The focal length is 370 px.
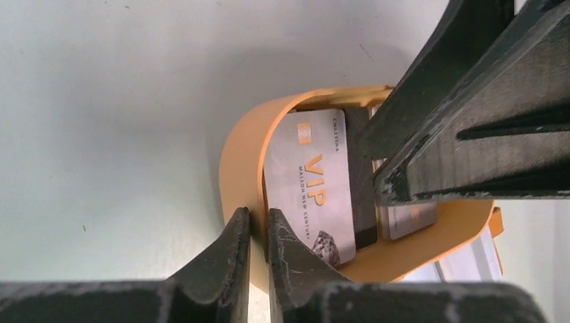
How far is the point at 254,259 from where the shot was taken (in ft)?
0.302

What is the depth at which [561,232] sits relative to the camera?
41.7cm

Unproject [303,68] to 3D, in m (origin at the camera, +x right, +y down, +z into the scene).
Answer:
(0.010, -0.053, 0.213)

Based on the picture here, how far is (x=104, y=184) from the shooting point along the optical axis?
0.496 feet

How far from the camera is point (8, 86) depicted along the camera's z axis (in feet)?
0.433

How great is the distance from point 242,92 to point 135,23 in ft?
0.195

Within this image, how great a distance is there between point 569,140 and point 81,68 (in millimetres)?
183

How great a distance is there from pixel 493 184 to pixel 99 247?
0.513 feet

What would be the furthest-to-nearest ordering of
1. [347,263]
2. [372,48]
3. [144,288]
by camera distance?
[372,48], [347,263], [144,288]

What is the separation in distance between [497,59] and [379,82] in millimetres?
134

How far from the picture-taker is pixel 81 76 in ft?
0.482

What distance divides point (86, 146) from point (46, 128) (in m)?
0.016

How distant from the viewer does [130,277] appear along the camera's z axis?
6.17 inches

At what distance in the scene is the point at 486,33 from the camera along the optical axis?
0.168 meters

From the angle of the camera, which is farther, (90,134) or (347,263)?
(347,263)

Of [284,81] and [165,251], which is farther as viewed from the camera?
[284,81]

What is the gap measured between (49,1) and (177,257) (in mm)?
120

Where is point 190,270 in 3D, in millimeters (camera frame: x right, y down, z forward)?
(-22, 25, 83)

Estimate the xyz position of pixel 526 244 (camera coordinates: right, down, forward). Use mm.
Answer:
(237, 82, 369)

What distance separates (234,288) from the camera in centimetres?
7.1

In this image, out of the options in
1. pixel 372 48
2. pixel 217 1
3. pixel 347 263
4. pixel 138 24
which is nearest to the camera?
pixel 138 24

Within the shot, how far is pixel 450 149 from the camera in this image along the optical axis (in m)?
0.131

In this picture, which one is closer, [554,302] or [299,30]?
[299,30]
